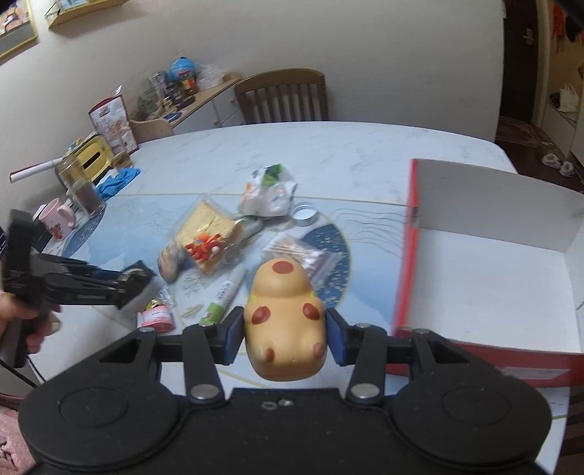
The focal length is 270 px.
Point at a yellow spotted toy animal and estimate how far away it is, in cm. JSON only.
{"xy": [287, 322], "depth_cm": 12.0}
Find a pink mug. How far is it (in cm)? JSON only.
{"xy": [58, 217], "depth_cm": 53.6}
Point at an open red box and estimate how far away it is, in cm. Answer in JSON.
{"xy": [487, 286], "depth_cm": 25.7}
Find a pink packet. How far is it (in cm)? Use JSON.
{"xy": [157, 316], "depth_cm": 30.5}
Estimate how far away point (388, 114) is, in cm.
111.0
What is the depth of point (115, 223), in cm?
52.9
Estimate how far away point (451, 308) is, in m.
0.254
